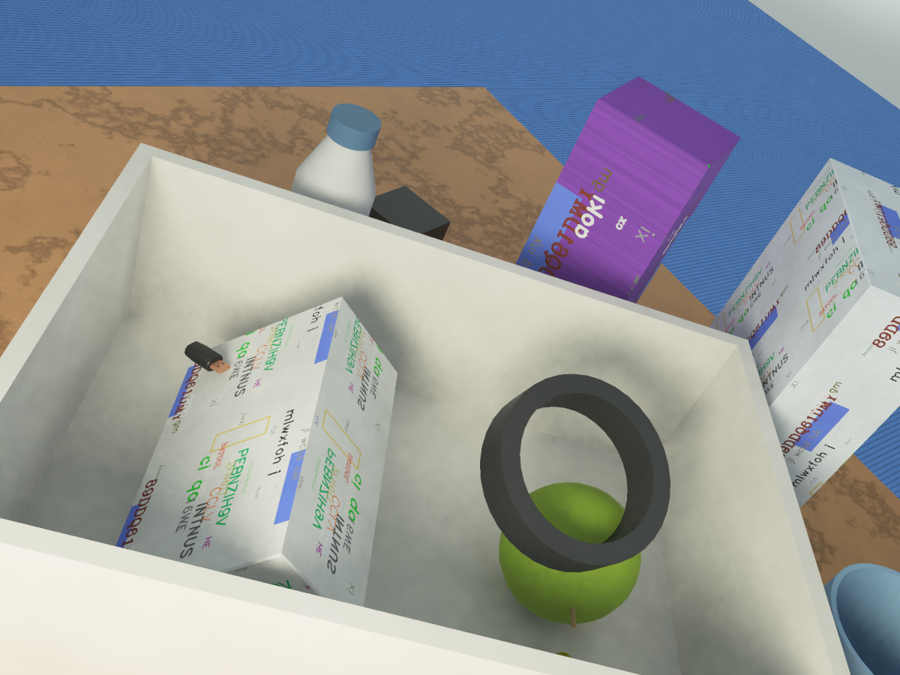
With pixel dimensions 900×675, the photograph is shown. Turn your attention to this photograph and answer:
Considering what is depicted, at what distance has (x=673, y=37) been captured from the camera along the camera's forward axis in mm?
4316

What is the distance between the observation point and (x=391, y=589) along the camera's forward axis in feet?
1.59

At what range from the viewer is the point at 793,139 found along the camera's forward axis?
12.663ft

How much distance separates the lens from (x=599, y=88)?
353.4cm

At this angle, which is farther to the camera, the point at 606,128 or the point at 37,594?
the point at 606,128

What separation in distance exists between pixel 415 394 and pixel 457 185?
28.5 cm

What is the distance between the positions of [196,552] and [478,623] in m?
0.18

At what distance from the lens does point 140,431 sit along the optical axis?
50.4cm

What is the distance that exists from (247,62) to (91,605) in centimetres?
261.6

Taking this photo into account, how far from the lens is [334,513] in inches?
15.48

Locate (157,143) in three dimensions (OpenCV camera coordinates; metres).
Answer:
(-0.230, -0.153, 0.712)

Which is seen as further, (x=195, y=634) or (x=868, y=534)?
(x=868, y=534)

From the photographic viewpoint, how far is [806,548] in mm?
444

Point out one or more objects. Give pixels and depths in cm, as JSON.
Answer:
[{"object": "box", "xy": [627, 190], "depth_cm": 57.1}, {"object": "plug", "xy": [206, 357], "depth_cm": 46.9}]

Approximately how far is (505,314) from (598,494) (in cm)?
12.8

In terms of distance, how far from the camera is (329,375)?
0.43 m

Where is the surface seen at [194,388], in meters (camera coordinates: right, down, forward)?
(-0.134, 0.027, 0.476)
